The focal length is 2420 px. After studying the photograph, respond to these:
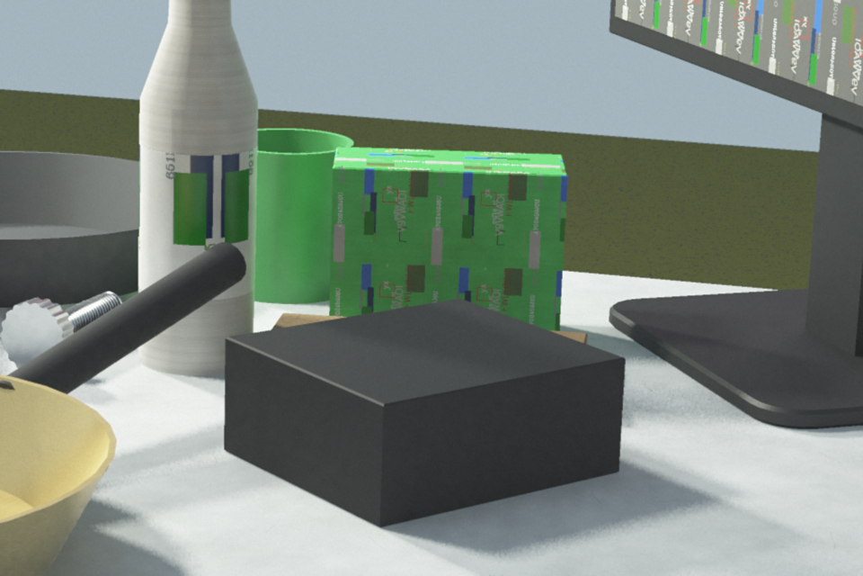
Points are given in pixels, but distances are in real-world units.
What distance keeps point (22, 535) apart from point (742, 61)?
0.601 m

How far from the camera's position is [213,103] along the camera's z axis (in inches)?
47.57

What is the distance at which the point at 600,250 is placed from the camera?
4630mm

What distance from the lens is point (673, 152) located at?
5589 mm

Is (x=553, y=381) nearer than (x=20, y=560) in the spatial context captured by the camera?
No

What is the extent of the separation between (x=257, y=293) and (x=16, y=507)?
0.372 meters

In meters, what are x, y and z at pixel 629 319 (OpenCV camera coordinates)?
(0.110, 0.018, 1.340)

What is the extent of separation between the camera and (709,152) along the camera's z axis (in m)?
5.604

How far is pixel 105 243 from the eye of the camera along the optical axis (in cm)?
134.7

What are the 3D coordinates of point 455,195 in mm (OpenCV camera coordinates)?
(13, -49, 1289)

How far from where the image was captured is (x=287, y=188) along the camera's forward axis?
1.367 m

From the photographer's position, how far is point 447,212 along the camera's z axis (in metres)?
1.291

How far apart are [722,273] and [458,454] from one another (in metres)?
3.482

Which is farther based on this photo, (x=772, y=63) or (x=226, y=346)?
(x=772, y=63)

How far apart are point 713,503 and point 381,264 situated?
0.943 feet

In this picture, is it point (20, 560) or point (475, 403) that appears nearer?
point (20, 560)

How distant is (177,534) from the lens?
101.9 cm
